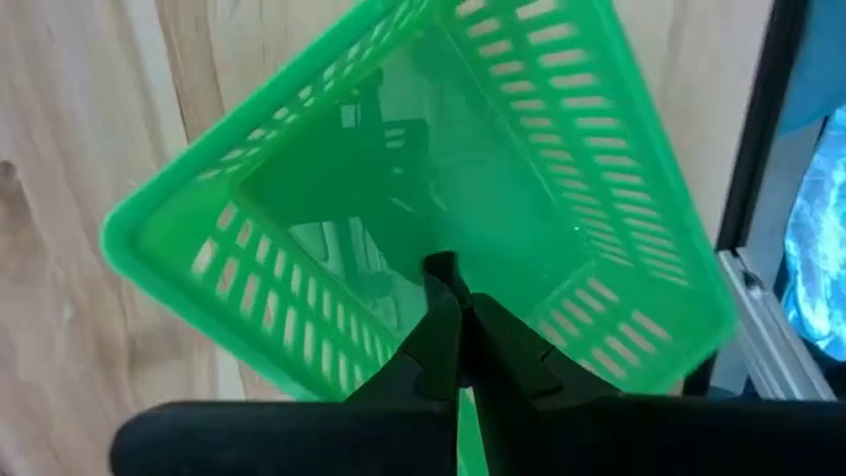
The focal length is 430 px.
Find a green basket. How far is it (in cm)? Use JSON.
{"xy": [454, 132], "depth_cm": 15.0}
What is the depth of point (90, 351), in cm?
14.0
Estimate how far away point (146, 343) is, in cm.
14.5
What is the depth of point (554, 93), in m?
0.122
